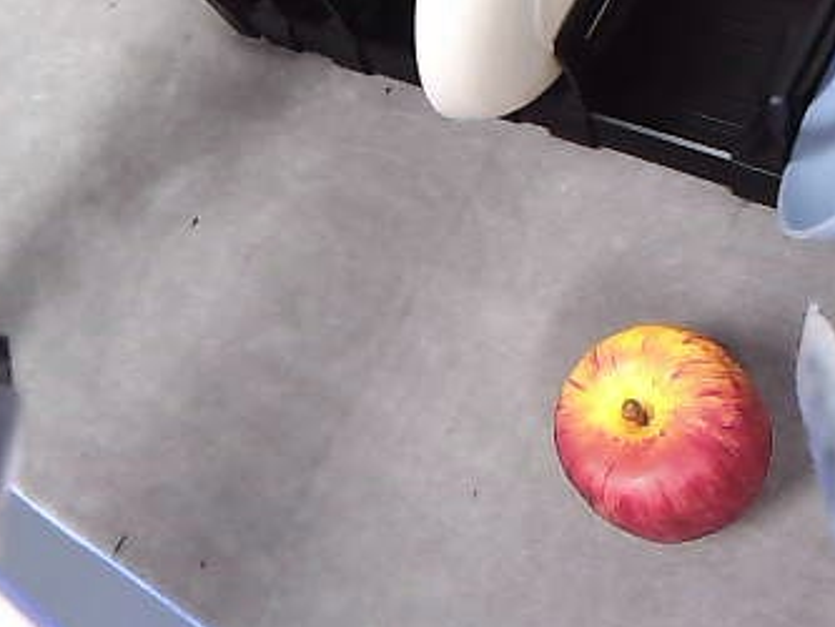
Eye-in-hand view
### Tell me if the apple would slide into a 20 centimeters opening without touching the sides. True or false?
True

### what is distance of the apple to the camera
(Unit: cm) Number only.
37.2

